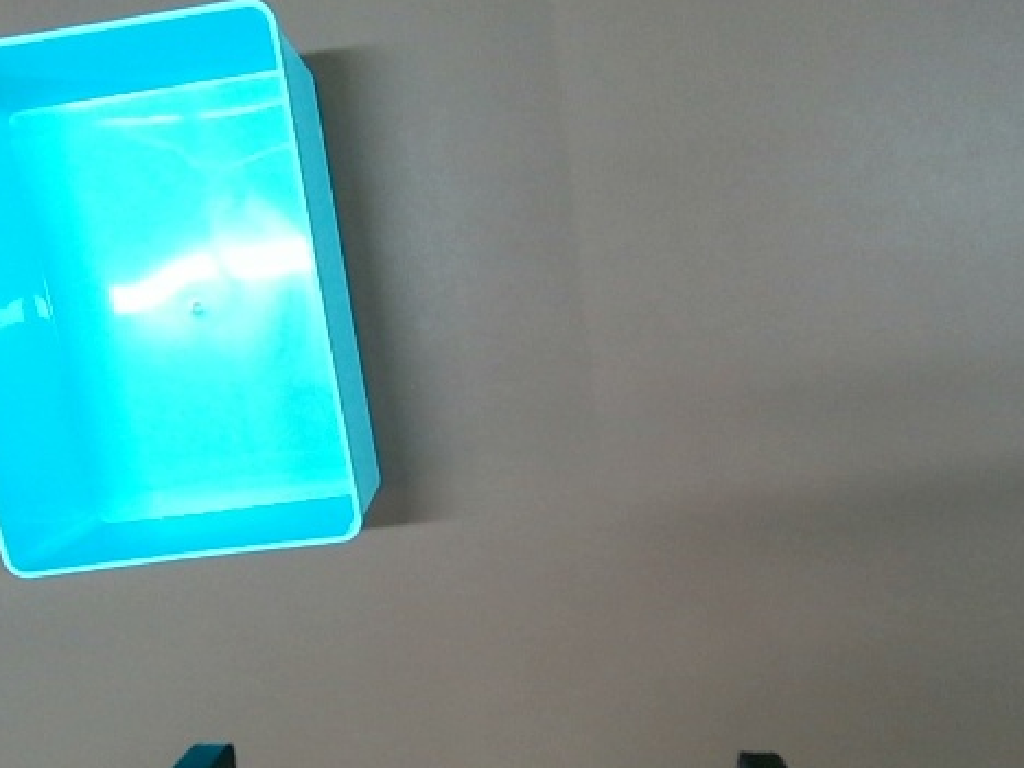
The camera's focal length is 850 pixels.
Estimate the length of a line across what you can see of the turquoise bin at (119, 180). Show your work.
Physical size: about 32.4 cm
Edges: (86, 27), (174, 556)
Size in the image = sqrt((174 - 86)^2 + (556 - 27)^2) = 536 px
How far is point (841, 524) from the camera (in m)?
0.63
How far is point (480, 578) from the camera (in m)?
0.65
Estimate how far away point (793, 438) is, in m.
0.62
